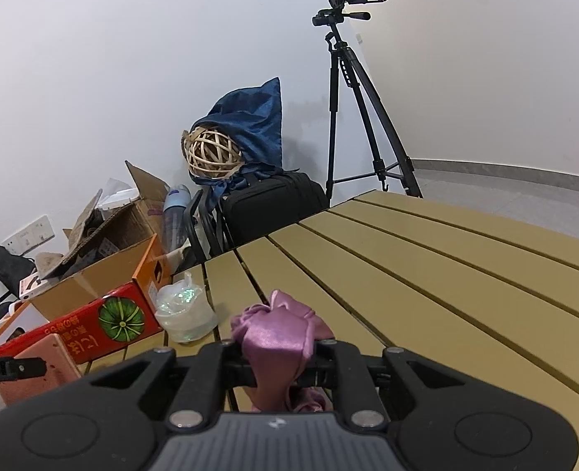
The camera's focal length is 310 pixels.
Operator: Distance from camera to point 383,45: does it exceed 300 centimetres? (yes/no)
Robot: no
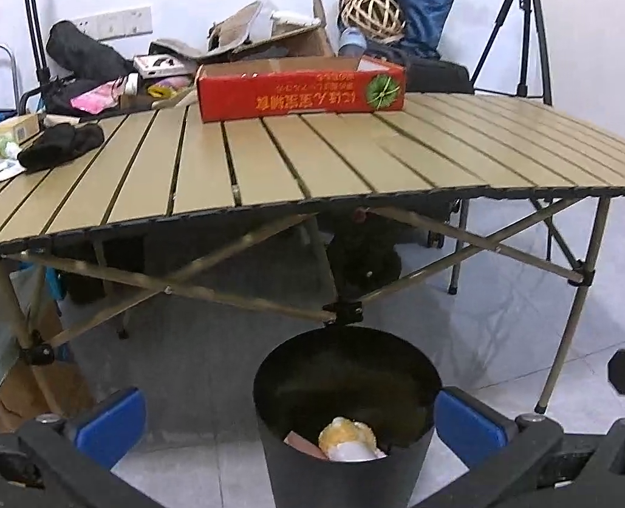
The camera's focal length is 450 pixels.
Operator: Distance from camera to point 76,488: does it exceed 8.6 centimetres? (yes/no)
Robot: no
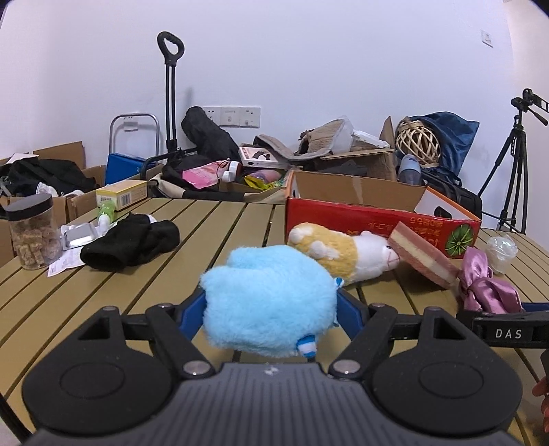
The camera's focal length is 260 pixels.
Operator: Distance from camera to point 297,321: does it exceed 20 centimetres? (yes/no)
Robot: no
